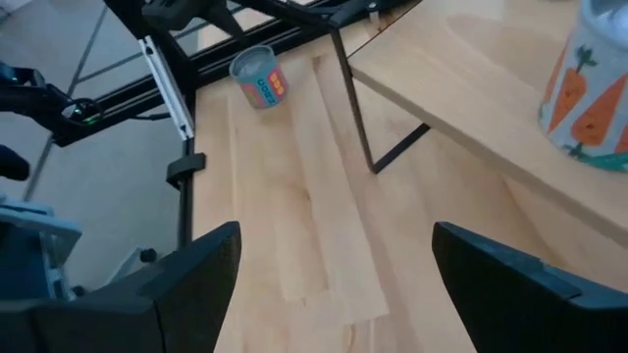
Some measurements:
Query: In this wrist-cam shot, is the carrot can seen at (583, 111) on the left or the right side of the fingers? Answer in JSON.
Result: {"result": "right"}
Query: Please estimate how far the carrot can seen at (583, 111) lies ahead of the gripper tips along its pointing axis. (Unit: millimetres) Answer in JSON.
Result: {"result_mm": 34}
